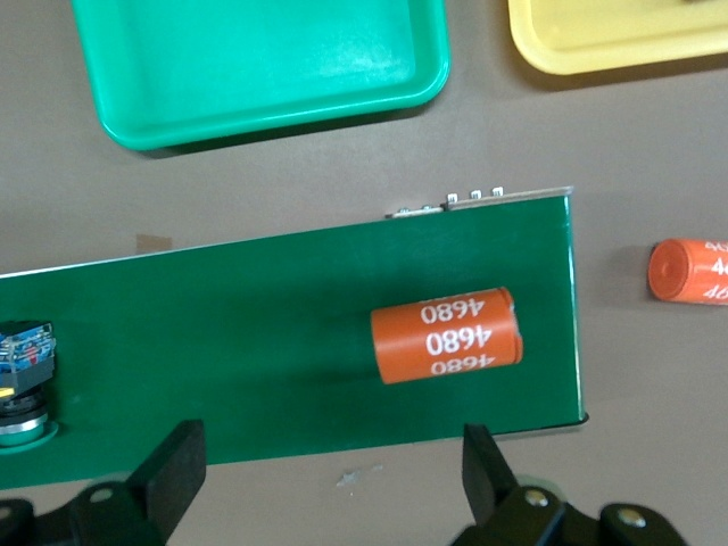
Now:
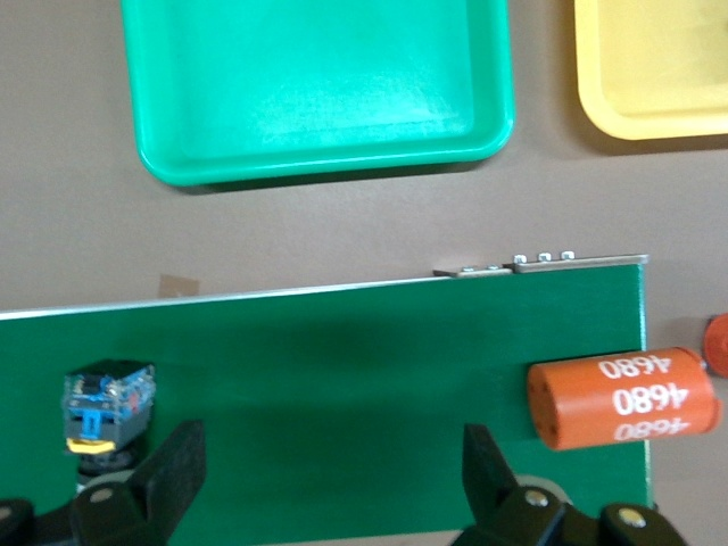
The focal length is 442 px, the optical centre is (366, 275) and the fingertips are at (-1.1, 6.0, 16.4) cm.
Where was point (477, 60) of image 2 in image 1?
[413, 5]
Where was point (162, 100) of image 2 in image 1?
[117, 70]
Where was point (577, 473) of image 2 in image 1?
[511, 395]
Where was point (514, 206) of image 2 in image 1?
[459, 148]
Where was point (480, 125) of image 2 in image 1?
[420, 70]
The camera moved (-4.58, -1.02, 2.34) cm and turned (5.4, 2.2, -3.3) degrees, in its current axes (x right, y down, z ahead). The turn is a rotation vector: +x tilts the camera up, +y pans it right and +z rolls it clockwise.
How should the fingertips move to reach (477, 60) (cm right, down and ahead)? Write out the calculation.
In image 1: (413, 5)
Lens distortion: small
Corrected for the turn = (413, 5) rotated by (-5.4, -2.2, 3.3) degrees = (407, 63)
Shift in x = 407 − 477 = -70 px
Pixels from centre = 407 − 366 = 41 px
Depth = (focal length × move right − pixels from centre × move ahead) ÷ shift = (442 × (-4.58) − 41 × 2.34) ÷ (-70) = (-2024.36 − 95.94) ÷ (-70) = -2120.3 ÷ (-70) = 30.3 cm
Right of the camera = (x − centre x) × depth ÷ focal length = (477 − 366) × 30.3 ÷ 442 = 7.6 cm
Down from the camera = (y − centre y) × depth ÷ focal length = (60 − 275) × 30.3 ÷ 442 = -14.7 cm
Offset = (right, down, depth) − fingertips = (7.6, -14.7, 30.3) − (-1.1, 6.0, 16.4) = (8.7, -20.7, 13.9) cm
If I closed now, would that point be between the fingertips? no
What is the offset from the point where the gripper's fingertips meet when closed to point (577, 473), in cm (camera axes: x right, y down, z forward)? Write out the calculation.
In image 1: (511, 395)
Lens distortion: small
Corrected for the turn = (511, 395) rotated by (-5.4, -2.2, 3.3) degrees = (488, 447)
Shift in x = 488 − 577 = -89 px
Pixels from centre = 488 − 366 = 122 px
Depth = (focal length × move right − pixels from centre × move ahead) ÷ shift = (442 × (-4.58) − 122 × 2.34) ÷ (-89) = (-2024.36 − 285.48) ÷ (-89) = -2309.84 ÷ (-89) = 26.0 cm
Right of the camera ≈ 12.5 cm
Down from the camera ≈ 11.9 cm
Offset = (right, down, depth) − fingertips = (12.5, 11.9, 26.0) − (-1.1, 6.0, 16.4) = (13.6, 5.9, 9.6) cm
If I closed now, would that point be between the fingertips? no
